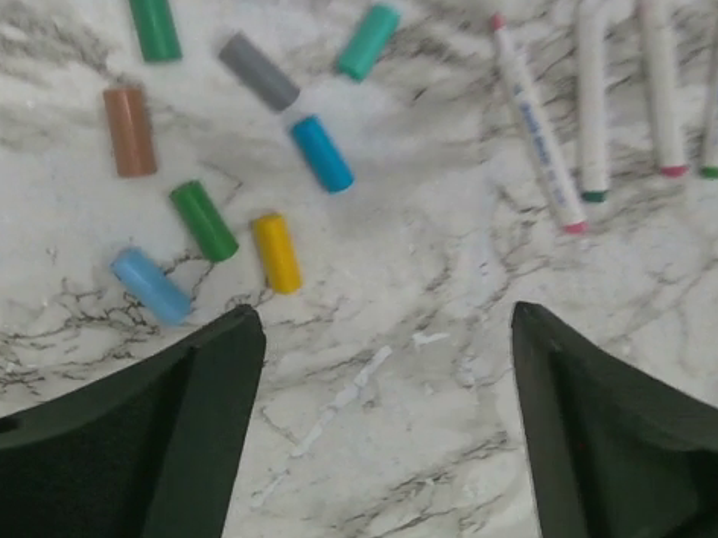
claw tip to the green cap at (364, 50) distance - 5 in
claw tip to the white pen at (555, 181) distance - 6 in
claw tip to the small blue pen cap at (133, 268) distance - 4 in
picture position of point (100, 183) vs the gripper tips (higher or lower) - higher
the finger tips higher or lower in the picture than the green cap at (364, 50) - lower
